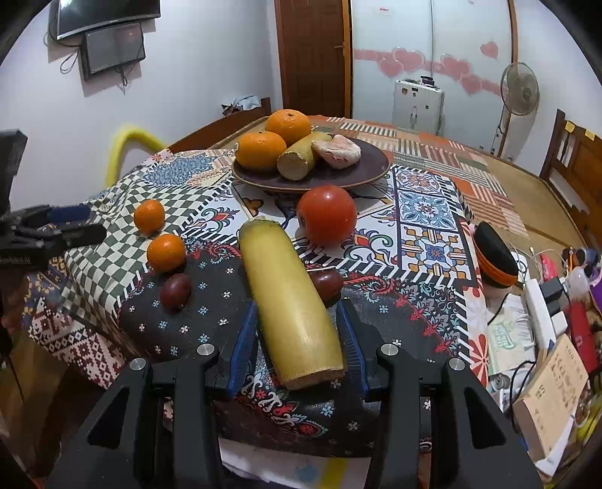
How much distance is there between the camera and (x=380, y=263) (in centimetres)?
17.4

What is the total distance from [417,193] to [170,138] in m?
1.630

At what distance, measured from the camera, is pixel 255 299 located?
12.8 centimetres

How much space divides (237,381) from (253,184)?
0.622 ft

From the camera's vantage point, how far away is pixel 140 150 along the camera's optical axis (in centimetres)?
111.9

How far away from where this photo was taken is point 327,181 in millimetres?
247

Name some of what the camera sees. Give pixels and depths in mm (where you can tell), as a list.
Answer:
- power strip (542, 309)
- red tomato (326, 215): 166 mm
- book (553, 399)
- brown plate (358, 171): 260 mm
- pinkish fruit (337, 151): 239 mm
- black-and-orange case (495, 256)

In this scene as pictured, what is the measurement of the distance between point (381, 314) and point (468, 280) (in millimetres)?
88

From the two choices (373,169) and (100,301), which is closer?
(100,301)

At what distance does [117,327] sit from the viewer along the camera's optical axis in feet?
0.478

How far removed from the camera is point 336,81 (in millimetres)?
2079

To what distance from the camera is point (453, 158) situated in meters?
0.787

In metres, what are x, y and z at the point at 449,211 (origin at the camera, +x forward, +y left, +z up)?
(0.216, -0.173, 0.043)

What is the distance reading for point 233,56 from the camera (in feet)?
5.105

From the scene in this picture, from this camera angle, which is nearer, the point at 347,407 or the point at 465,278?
the point at 347,407

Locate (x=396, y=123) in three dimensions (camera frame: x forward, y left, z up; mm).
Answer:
(1449, -773, 949)

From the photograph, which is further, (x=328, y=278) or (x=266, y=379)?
(x=328, y=278)

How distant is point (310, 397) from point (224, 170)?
0.314 metres
